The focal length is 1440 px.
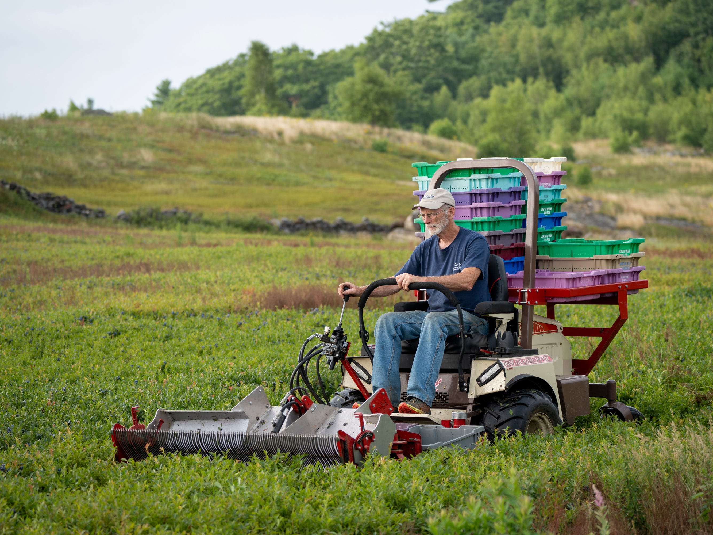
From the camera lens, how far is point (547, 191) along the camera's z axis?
14.5 meters

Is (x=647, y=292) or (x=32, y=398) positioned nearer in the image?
(x=32, y=398)

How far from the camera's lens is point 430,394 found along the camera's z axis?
1160 cm

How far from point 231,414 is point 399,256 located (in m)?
31.2

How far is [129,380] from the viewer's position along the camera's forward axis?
1625 centimetres

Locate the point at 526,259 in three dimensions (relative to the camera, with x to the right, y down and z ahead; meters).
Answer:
(1.59, -0.08, 13.38)

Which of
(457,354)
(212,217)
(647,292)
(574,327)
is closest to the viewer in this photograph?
(457,354)

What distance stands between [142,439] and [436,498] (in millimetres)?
3074

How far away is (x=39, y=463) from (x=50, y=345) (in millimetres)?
8917

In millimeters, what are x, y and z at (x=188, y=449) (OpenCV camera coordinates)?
(-1296, 1404, 11084)

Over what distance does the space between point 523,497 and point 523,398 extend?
4981 mm

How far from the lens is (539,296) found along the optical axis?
43.3 ft

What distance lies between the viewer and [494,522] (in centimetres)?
748

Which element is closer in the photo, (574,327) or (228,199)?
(574,327)

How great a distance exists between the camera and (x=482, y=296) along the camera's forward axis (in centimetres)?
1290

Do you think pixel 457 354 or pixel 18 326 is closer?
pixel 457 354

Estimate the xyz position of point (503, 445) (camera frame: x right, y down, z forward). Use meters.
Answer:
(1.11, 1.35, 10.85)

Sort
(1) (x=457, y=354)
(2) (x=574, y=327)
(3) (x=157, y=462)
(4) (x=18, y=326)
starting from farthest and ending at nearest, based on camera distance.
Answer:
(4) (x=18, y=326) > (2) (x=574, y=327) > (1) (x=457, y=354) > (3) (x=157, y=462)

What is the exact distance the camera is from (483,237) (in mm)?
12997

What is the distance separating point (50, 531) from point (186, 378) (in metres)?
8.32

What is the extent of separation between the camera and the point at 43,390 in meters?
15.2

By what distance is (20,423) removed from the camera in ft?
42.8

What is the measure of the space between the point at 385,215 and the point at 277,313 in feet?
157
